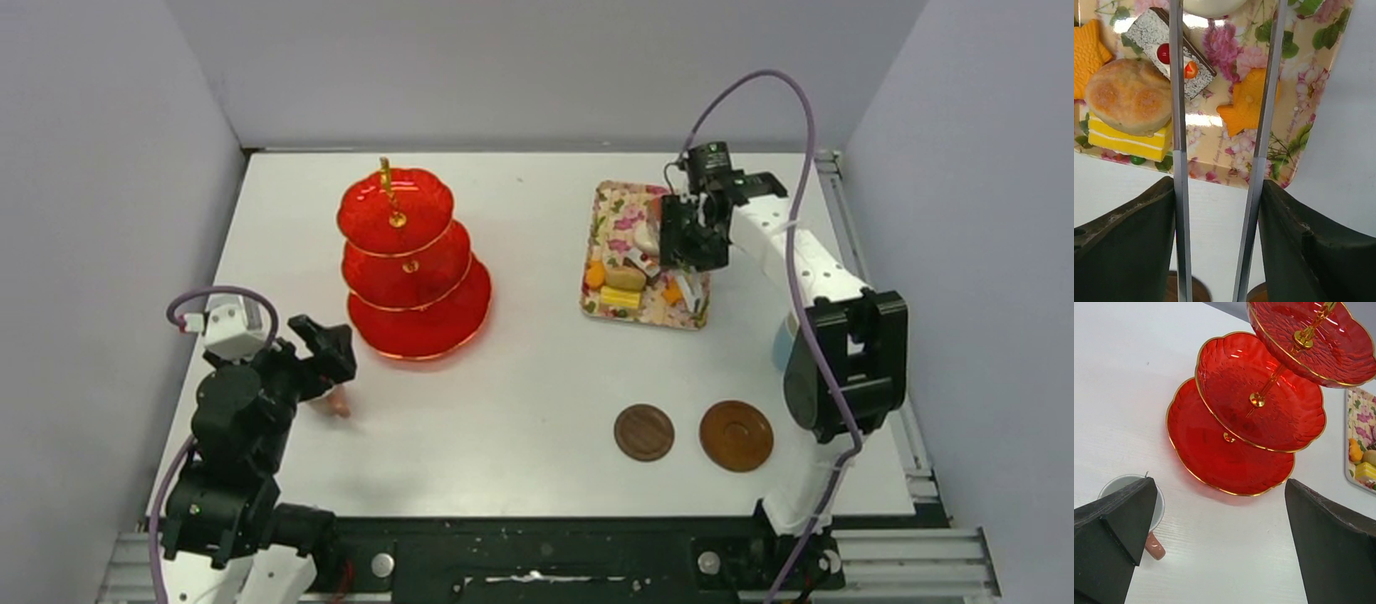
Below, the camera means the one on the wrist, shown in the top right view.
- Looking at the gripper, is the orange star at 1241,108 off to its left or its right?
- right
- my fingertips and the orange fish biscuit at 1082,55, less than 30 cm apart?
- yep
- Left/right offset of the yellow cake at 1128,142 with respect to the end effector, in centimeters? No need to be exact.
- 7 cm to the left
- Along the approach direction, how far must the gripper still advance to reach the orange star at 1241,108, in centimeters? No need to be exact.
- roughly 8 cm
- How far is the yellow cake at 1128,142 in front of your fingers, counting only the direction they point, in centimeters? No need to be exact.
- roughly 7 cm
